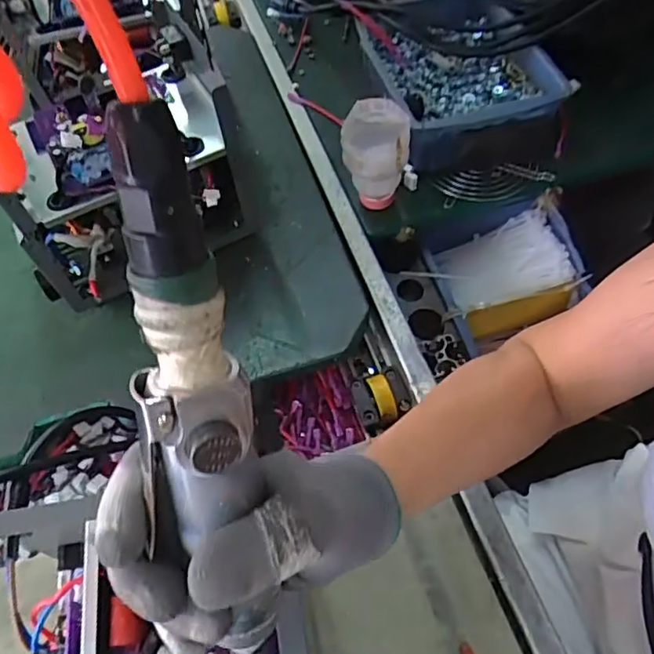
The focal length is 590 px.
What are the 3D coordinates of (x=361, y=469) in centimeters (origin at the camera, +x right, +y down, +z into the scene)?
(1.8, 7.3, 29.9)

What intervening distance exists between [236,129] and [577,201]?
0.53 metres

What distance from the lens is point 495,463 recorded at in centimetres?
37.6

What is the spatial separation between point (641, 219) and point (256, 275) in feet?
2.23

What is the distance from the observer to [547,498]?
592 mm

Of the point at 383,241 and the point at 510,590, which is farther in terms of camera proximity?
the point at 383,241

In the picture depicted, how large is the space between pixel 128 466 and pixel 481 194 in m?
0.55

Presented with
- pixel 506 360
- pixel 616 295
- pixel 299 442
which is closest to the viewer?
pixel 616 295

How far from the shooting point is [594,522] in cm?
54.3

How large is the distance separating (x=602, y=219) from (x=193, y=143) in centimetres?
69.8

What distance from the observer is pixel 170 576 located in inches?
9.05

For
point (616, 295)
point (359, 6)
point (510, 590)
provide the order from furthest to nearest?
1. point (359, 6)
2. point (510, 590)
3. point (616, 295)

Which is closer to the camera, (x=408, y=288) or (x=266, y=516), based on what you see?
(x=266, y=516)

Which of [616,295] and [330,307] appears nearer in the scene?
[616,295]

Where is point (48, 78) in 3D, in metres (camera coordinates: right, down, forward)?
(-0.340, -0.303, 0.715)

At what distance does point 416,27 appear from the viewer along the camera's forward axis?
713mm

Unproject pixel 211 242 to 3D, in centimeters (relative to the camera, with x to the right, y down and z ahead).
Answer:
(-12.4, -9.0, 62.7)

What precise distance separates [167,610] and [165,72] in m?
0.54

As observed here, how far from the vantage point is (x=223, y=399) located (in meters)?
0.20

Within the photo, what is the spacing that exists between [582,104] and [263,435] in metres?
0.72

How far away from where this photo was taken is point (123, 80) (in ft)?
0.52

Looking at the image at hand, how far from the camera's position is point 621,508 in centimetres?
53.9

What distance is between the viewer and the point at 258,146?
70.8cm
